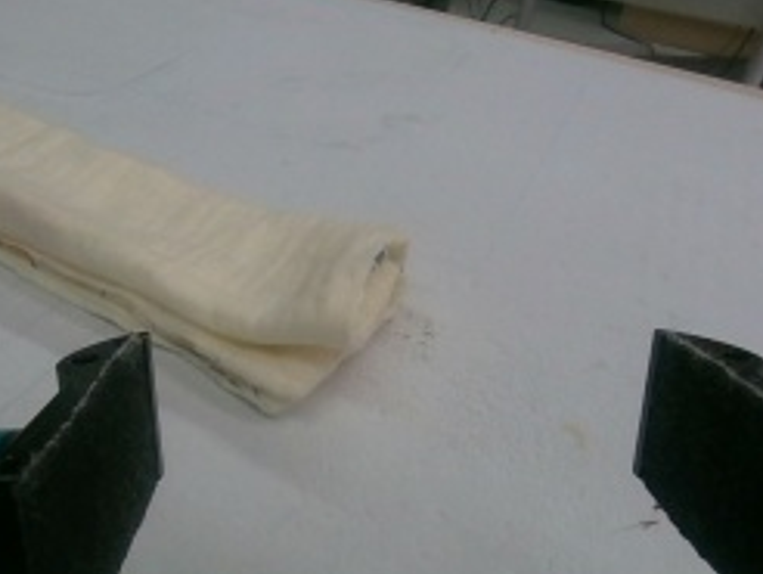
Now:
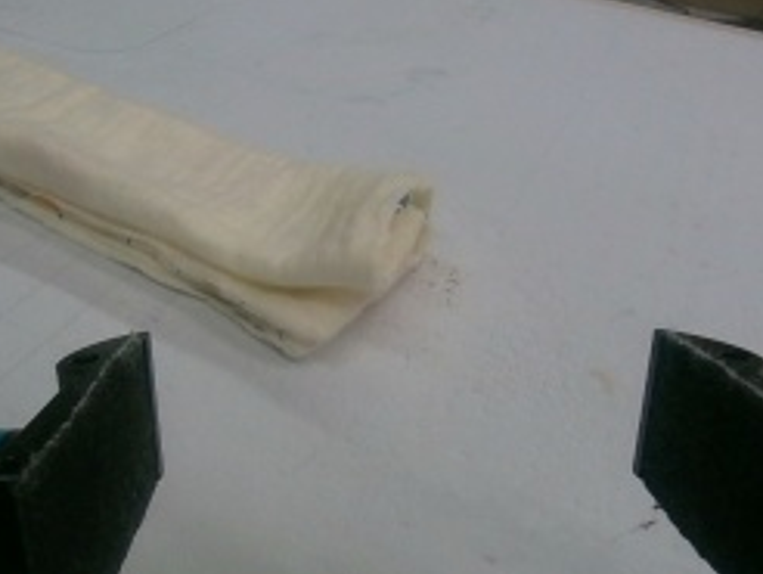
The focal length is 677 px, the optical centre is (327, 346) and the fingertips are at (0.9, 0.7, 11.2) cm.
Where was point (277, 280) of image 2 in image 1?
[252, 337]
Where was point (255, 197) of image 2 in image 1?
[231, 249]
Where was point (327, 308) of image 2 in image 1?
[303, 365]
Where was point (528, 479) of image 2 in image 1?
[503, 538]
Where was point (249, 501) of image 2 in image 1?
[225, 564]
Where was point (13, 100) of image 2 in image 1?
out of view
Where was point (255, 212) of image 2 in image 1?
[231, 266]
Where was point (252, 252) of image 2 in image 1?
[228, 309]
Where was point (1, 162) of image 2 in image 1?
out of view
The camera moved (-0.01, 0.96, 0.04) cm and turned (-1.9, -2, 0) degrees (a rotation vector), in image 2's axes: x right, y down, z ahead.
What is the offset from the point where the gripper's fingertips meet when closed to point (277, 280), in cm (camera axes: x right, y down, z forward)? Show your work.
Match in image 1: (252, 337)
Lens distortion: small
With the camera's turn undone = (252, 337) rotated by (1.9, 2, 0) degrees = (276, 315)
Disparity in y = 315 - 280 = 35 px
Pixels from centre = 315 - 346 = -31 px
Depth = (focal length * move down - pixels from centre * move ahead) / disparity = (677 * 0.96 - (-31) * 0.04) / 35 = (649.92 - (-1.24)) / 35 = 651.16 / 35 = 18.6 cm
Right of the camera = (x - centre x) * depth / focal length = (277 - 327) * 18.6 / 677 = -1.4 cm
Down from the camera = (y - centre y) * depth / focal length = (280 - 346) * 18.6 / 677 = -1.8 cm
From the fingertips = (right, down, depth) - fingertips = (-1.4, -1.8, 18.6) - (0.9, 0.7, 11.2) = (-2.3, -2.5, 7.4) cm
Between the fingers? no
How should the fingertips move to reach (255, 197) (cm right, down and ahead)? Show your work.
Match in image 1: (231, 249)
Lens distortion: small
With the camera's turn undone = (231, 249) rotated by (1.9, 2, 0) degrees = (255, 226)
Disparity in y = 226 - 197 = 29 px
Pixels from centre = 226 - 346 = -120 px
Depth = (focal length * move down - pixels from centre * move ahead) / disparity = (677 * 0.96 - (-120) * 0.04) / 29 = (649.92 - (-4.8)) / 29 = 654.72 / 29 = 22.6 cm
Right of the camera = (x - centre x) * depth / focal length = (255 - 327) * 22.6 / 677 = -2.4 cm
Down from the camera = (y - centre y) * depth / focal length = (197 - 346) * 22.6 / 677 = -5.0 cm
From the fingertips = (right, down, depth) - fingertips = (-2.4, -5.0, 22.6) - (0.9, 0.7, 11.2) = (-3.3, -5.7, 11.4) cm
Between the fingers? no
